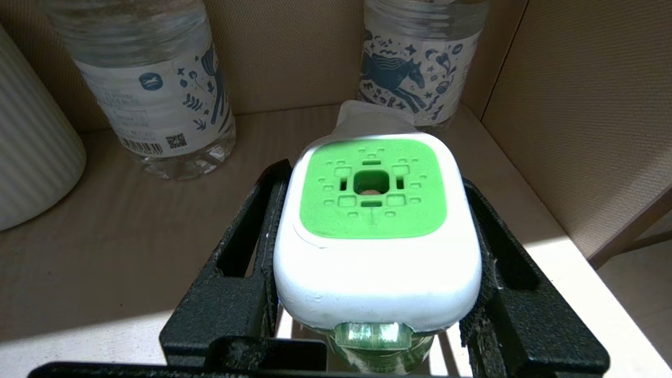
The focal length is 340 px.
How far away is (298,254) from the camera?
77 millimetres

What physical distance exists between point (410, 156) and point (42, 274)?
0.197 meters

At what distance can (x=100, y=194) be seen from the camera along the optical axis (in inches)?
8.25

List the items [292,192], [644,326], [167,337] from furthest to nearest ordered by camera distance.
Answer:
[644,326]
[292,192]
[167,337]

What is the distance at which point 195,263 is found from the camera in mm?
180

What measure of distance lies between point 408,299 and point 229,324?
0.036 metres

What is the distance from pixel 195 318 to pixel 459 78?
0.190 meters

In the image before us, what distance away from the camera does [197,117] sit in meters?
0.187

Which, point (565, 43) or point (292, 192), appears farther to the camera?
point (565, 43)

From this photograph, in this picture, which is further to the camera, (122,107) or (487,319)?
(122,107)

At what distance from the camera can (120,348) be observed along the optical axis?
0.152m

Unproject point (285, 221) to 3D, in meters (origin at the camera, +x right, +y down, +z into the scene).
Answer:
(-0.012, 0.008, 0.084)

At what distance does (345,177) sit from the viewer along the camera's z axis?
9.0cm

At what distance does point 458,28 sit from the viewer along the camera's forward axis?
0.570 ft

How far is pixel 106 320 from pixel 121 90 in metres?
0.109

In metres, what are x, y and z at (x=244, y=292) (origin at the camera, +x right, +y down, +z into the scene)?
(-0.020, 0.022, 0.073)

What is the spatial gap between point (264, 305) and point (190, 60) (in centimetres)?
13.9

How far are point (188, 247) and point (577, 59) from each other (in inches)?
8.79

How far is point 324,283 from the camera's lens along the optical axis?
73 millimetres

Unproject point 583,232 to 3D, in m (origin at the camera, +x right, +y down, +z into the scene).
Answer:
(0.134, 0.024, 0.183)

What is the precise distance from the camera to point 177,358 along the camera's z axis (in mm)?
62

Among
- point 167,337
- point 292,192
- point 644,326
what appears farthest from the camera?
point 644,326

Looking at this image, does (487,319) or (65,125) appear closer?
(487,319)
